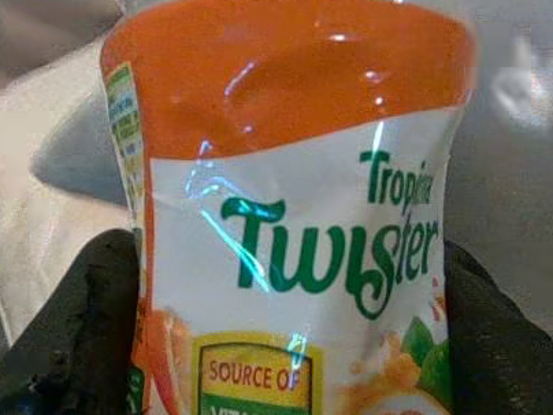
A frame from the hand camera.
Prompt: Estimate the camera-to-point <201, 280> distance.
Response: 6.5 cm

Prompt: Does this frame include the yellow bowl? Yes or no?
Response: no

